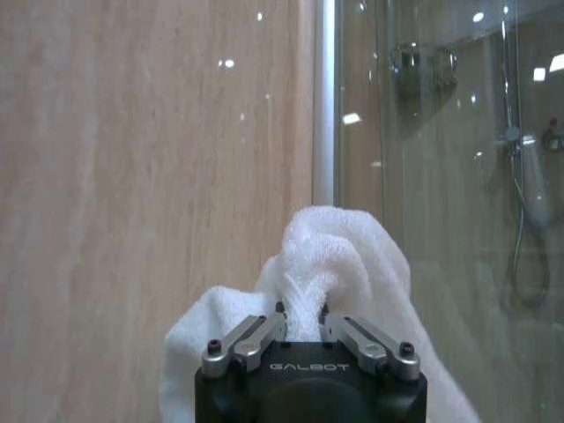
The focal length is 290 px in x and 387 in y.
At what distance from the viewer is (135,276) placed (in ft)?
0.856

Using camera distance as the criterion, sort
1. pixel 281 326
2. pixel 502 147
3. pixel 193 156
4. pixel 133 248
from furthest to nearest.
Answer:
pixel 502 147, pixel 193 156, pixel 133 248, pixel 281 326

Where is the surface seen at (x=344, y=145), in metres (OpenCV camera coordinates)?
(0.114, -0.100, 0.563)

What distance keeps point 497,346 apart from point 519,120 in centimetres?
24.6

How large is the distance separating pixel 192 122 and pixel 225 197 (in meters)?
0.078

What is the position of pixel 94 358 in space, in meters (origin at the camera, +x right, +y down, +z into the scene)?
(-0.155, 0.088, 0.232)

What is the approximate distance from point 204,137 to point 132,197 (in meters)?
0.101

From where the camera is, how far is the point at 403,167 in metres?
0.495

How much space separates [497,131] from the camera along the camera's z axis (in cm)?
42.9

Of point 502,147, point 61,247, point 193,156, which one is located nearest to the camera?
point 61,247

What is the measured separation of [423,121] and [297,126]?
0.216m

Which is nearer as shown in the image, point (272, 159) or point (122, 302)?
point (122, 302)

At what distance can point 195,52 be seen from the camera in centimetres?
32.6

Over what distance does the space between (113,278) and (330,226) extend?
0.616ft

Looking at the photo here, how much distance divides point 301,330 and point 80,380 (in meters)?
0.181

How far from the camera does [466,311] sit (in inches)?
16.50

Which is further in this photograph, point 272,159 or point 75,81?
point 272,159

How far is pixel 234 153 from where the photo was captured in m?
0.377

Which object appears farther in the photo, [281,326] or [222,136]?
[222,136]

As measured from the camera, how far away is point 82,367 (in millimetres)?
224

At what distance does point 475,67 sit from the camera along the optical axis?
18.00 inches

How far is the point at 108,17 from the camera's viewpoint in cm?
24.8

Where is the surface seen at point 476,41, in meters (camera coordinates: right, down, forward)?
(0.307, -0.208, 0.462)
